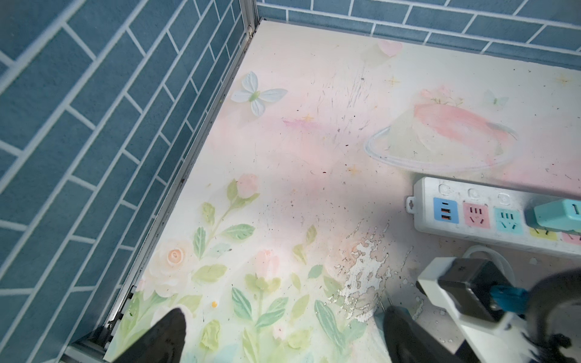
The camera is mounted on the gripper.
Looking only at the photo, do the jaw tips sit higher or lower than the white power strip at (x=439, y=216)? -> lower
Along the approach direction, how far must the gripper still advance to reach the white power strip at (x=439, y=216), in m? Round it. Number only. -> 0.19
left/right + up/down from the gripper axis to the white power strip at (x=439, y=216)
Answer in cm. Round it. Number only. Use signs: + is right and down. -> [23, 8]
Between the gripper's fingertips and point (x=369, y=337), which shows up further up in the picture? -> the gripper's fingertips
